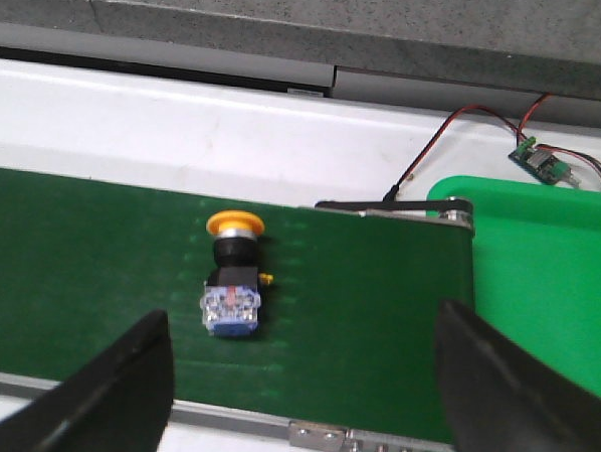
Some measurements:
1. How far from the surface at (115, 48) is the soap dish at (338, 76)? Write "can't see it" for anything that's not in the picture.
can't see it
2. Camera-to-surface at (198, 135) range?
about 0.479 m
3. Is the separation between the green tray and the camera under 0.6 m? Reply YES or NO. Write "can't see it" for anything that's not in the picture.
YES
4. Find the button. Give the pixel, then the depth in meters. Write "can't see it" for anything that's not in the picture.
(232, 275), 0.306 m
